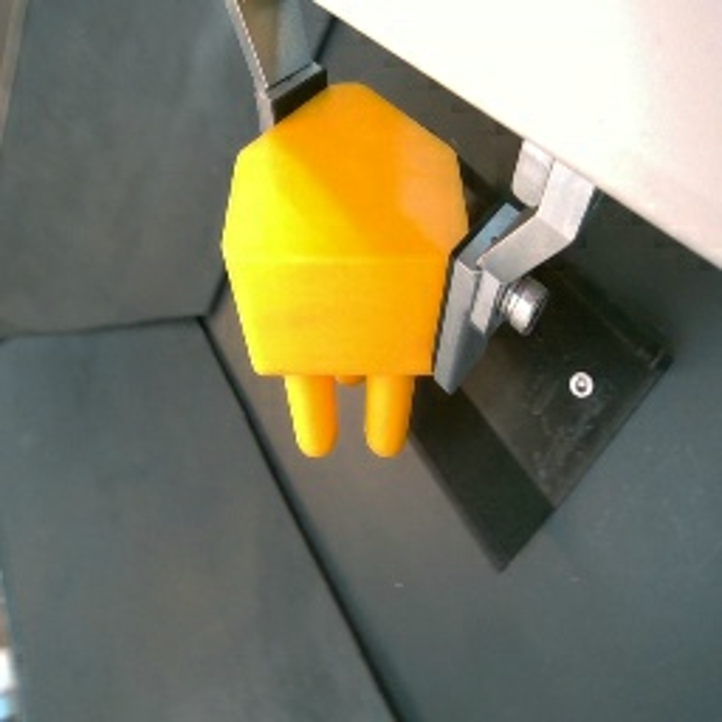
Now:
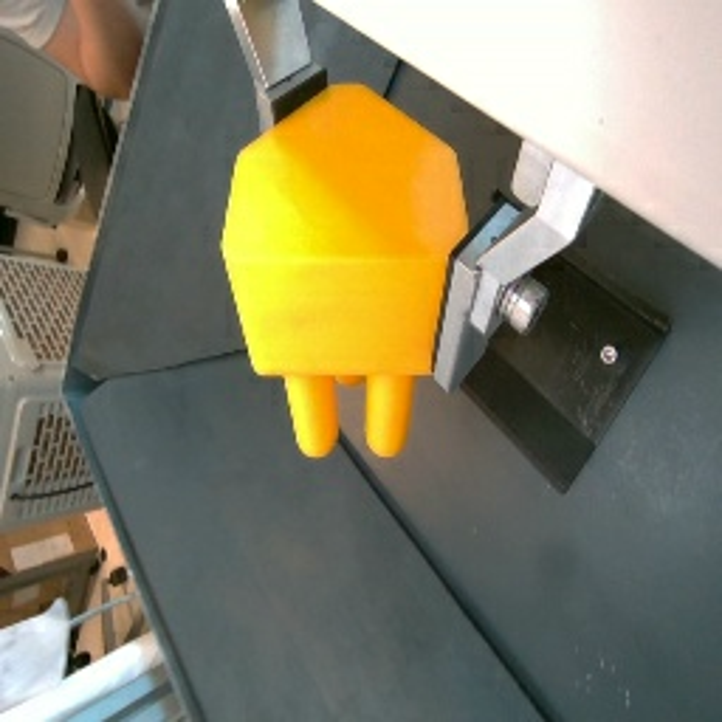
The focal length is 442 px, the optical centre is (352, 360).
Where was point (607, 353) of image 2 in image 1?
[579, 383]
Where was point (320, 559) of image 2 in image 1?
[212, 590]
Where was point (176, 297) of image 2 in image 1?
[85, 250]
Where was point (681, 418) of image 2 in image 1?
[676, 491]
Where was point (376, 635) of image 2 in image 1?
[264, 700]
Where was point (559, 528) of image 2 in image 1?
[501, 607]
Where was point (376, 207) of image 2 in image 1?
moved
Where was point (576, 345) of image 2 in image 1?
[540, 367]
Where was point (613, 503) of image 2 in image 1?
[573, 589]
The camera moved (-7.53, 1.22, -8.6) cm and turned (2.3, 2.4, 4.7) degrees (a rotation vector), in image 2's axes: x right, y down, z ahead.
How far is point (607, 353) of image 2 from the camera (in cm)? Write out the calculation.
Match in image 1: (579, 383)
Lens distortion: small
Without the rotation = (579, 383) rotated by (-2.3, -2.4, -4.7) degrees = (558, 383)
Parallax in x = 558 - 607 = -49 px
Pixels from centre = 558 - 352 = 206 px
Depth = (focal length × move right - pixels from centre × move ahead) / parallax = (442 × (-7.53) - 206 × (-8.6)) / (-49) = (-3328.26 - (-1771.6)) / (-49) = -1556.66 / (-49) = 31.8 cm
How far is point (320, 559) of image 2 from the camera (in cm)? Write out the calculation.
Match in image 1: (212, 590)
Lens distortion: small, but non-square pixels can throw off triangulation
Estimated depth ≈ 39.7 cm
